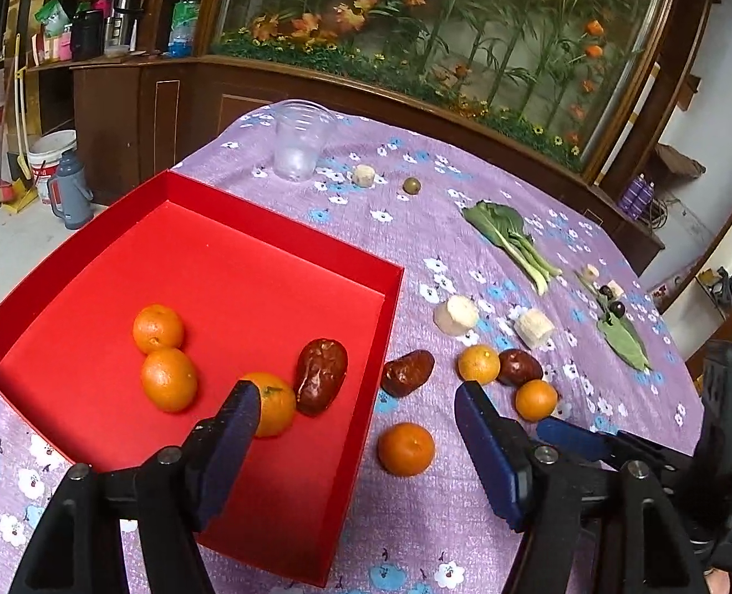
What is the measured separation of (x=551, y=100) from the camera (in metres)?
1.16

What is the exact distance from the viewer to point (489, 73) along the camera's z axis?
1120 mm

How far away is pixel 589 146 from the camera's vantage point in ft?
4.06

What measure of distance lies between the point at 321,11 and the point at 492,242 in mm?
1172

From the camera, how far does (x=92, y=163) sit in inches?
44.51

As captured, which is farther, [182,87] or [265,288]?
[182,87]

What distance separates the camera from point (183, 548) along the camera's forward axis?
0.04m

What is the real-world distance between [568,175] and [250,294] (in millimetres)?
1538

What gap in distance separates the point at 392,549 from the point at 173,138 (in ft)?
5.23

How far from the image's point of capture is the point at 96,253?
0.663 ft

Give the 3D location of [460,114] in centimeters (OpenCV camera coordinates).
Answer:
(39.0, -74.4, 121.2)

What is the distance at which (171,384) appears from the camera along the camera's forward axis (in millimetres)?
150

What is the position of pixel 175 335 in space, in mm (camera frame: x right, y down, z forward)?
(-111, 23, 176)

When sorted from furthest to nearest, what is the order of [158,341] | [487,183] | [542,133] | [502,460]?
1. [542,133]
2. [487,183]
3. [158,341]
4. [502,460]

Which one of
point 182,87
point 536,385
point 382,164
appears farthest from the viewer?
point 182,87

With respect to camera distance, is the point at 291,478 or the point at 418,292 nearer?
the point at 291,478

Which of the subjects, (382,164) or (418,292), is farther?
(382,164)

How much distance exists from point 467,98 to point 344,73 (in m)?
0.51

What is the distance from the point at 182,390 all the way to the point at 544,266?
46.0 cm

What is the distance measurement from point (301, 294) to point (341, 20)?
1.25 metres

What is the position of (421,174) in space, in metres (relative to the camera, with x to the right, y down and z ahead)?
(0.091, -0.202, 0.531)

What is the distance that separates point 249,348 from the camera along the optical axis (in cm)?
21.3

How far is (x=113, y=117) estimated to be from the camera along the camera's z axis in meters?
1.00
